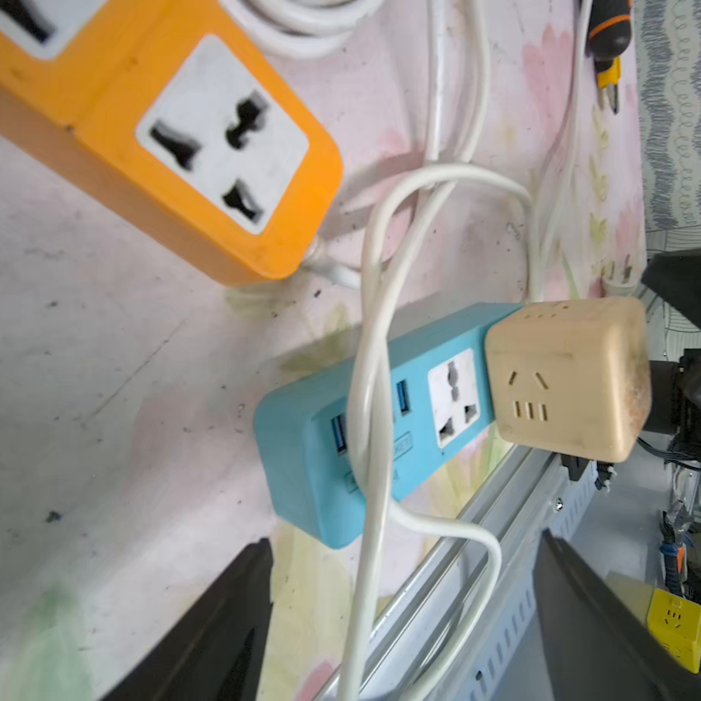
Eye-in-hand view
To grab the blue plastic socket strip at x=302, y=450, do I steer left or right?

Relative to the gripper, the blue plastic socket strip at x=302, y=450 is on the left.

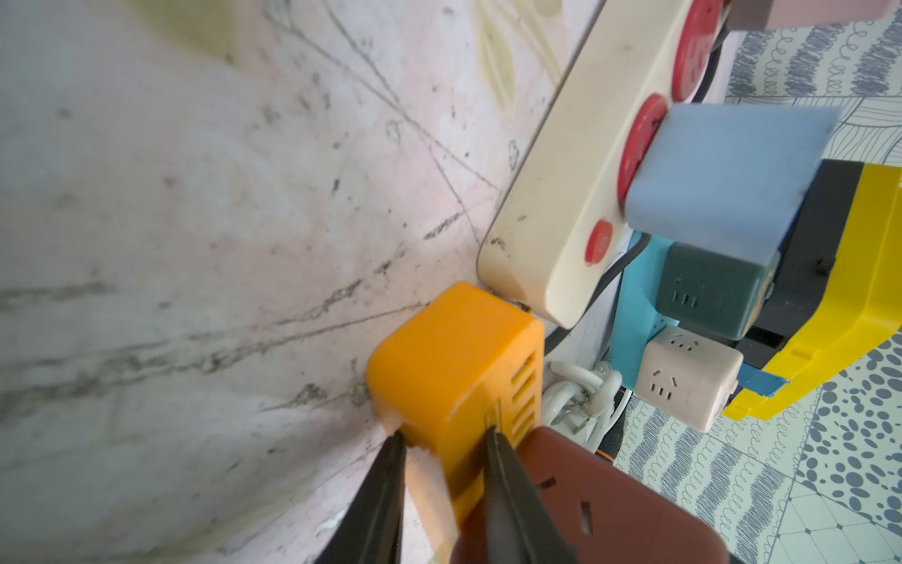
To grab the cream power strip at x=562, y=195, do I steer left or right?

Relative to the gripper, the cream power strip at x=562, y=195 is on the right.

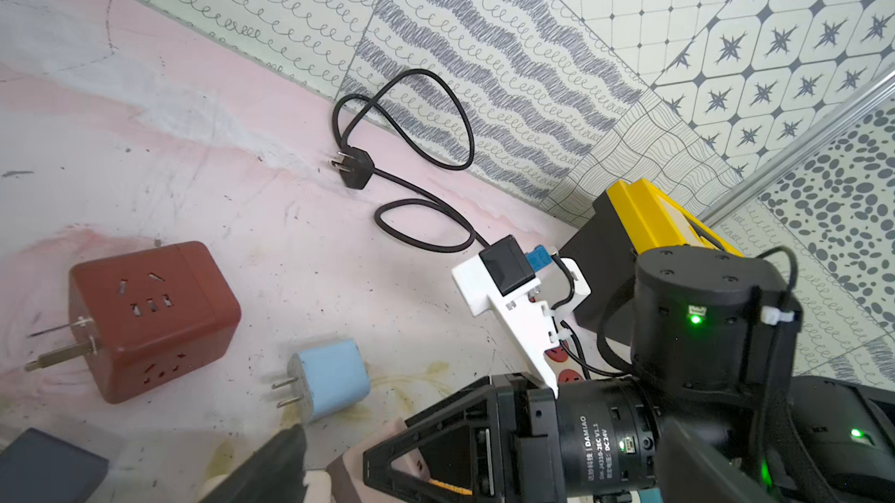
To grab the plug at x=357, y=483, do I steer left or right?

Relative to the gripper, the plug at x=357, y=483 is on the left.

